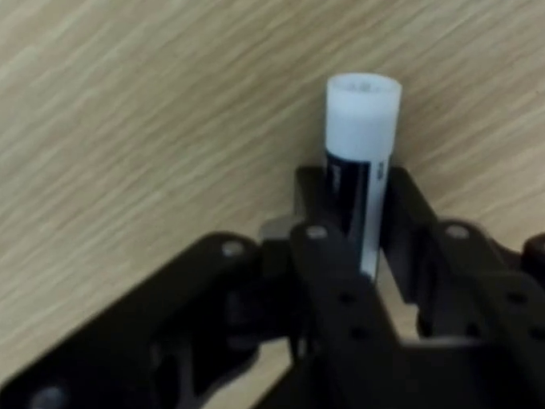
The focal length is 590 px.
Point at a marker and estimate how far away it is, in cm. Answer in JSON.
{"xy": [361, 116], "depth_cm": 14.2}
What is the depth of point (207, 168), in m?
0.170
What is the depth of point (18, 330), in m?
0.193
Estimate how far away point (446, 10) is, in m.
0.153
